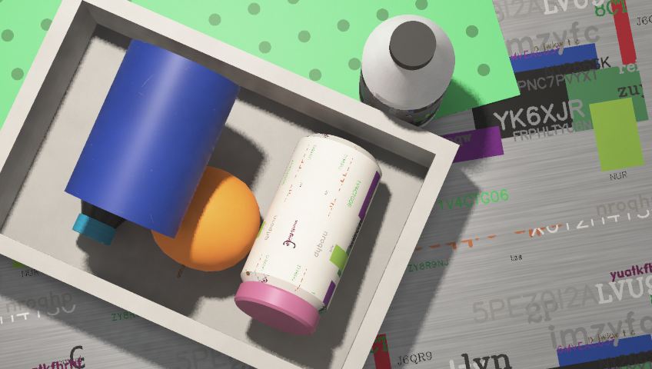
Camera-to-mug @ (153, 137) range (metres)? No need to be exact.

About 0.97 metres.

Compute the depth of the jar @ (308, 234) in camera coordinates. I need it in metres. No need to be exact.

Roughly 1.04 metres.

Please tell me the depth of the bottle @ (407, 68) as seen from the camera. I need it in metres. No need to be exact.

The bottle @ (407, 68) sits about 0.97 metres away.

